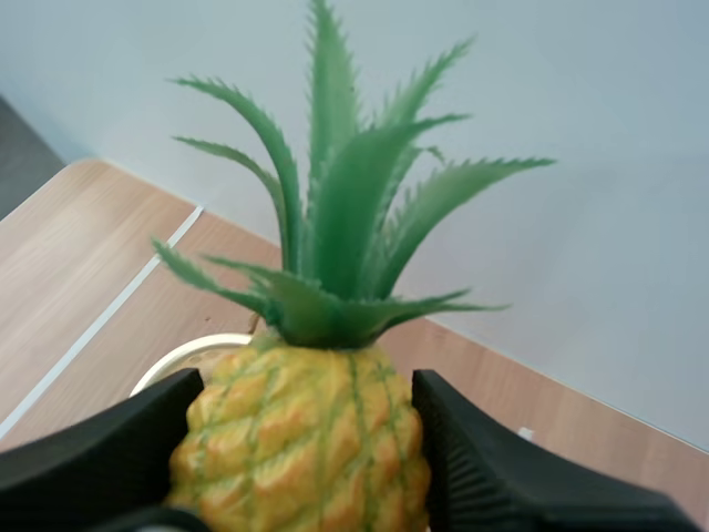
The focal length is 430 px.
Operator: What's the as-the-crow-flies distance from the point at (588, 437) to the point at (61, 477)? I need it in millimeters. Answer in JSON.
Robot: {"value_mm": 439}
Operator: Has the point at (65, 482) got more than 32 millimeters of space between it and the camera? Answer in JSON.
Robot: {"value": true}
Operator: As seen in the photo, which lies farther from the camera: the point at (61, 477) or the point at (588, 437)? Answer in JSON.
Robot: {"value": "point at (588, 437)"}
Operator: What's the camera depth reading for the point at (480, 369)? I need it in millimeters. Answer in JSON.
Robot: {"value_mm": 432}
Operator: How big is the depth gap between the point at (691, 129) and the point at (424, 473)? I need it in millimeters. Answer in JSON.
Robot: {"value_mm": 83}
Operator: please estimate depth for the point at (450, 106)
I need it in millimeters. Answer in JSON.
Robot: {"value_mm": 233}
